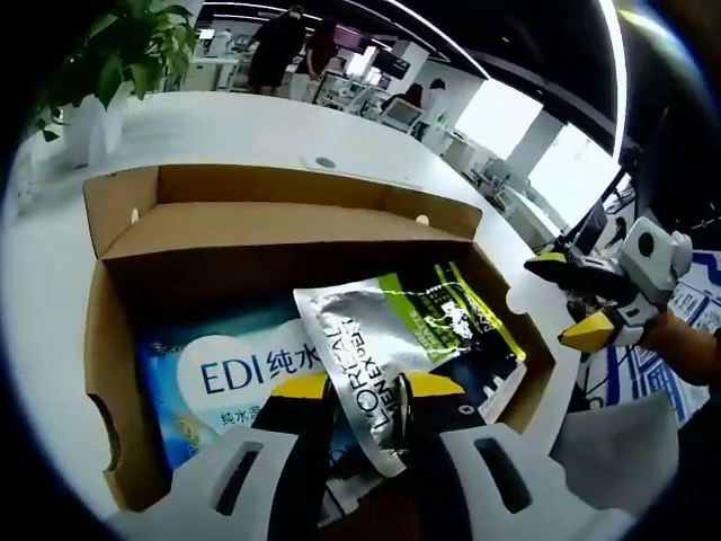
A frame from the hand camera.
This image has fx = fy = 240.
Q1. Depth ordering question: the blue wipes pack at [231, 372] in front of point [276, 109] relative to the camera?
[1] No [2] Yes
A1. [2]

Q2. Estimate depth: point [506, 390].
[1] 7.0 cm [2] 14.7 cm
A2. [2]

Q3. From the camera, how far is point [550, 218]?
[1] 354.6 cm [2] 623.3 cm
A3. [1]

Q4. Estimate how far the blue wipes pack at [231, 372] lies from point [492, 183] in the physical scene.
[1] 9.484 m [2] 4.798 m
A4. [2]

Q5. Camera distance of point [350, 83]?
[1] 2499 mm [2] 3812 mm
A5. [2]

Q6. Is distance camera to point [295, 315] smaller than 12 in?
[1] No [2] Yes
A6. [2]

